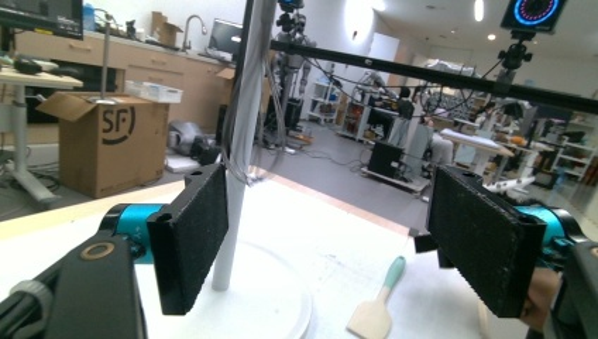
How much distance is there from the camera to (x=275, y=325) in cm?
30.2

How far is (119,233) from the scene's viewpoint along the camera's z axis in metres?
0.075

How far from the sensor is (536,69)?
15.255 ft

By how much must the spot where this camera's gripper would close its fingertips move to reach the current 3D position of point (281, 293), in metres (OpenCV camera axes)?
(-0.030, 0.134, 0.235)

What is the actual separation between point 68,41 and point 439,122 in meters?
3.514

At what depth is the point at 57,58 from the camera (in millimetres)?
2050

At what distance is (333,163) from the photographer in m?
3.444

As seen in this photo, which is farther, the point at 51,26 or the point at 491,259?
the point at 51,26

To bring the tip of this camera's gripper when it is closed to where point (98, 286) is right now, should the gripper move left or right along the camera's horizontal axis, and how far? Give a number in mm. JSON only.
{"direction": "left", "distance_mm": 44}

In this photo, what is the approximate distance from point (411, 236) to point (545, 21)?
0.685 m

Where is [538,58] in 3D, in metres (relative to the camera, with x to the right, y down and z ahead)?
(3.622, -1.673, 4.602)

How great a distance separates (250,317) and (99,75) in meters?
2.615

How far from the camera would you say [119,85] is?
2422 mm

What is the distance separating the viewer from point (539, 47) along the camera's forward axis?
4.550m

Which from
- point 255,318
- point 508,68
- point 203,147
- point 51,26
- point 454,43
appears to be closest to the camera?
point 255,318

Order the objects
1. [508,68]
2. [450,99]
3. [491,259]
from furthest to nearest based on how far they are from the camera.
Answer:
[450,99], [508,68], [491,259]

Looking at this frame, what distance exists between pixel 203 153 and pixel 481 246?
8.021 ft

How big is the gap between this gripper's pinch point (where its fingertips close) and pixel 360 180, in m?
3.016

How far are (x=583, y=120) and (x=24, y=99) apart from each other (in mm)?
6909

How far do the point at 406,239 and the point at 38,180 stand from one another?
200.6 cm

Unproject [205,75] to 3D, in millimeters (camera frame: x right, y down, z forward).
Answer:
(-969, -964, 3153)

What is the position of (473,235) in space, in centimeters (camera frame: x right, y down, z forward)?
(4.7, 1.8, 8.2)

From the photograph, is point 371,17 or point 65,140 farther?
point 371,17

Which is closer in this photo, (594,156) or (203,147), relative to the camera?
(203,147)

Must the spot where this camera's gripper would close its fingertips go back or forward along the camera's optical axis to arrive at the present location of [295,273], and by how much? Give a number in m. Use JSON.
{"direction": "forward", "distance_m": 0.275}

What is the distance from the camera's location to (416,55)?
206.64 inches

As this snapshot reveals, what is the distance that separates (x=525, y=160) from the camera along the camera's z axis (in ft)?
13.985
